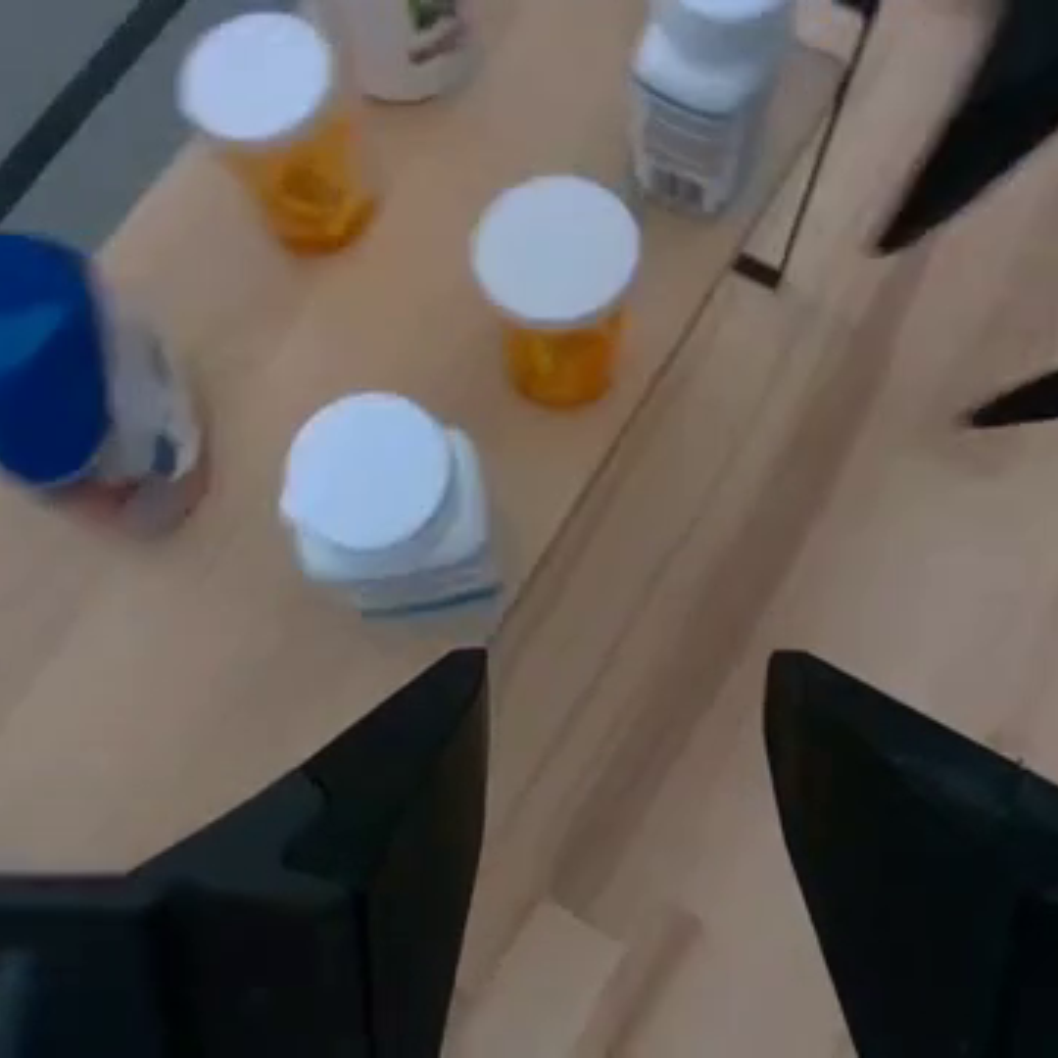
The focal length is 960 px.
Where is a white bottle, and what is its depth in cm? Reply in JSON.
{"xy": [709, 54], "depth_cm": 26.6}
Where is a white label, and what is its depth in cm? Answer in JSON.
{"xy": [689, 142], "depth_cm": 29.5}
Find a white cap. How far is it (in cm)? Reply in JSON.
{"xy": [559, 233], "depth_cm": 25.6}
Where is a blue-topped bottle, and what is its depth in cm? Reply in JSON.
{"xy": [57, 380], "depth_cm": 23.1}
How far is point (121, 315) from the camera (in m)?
0.27
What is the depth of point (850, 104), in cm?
51.5
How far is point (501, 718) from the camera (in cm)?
43.1
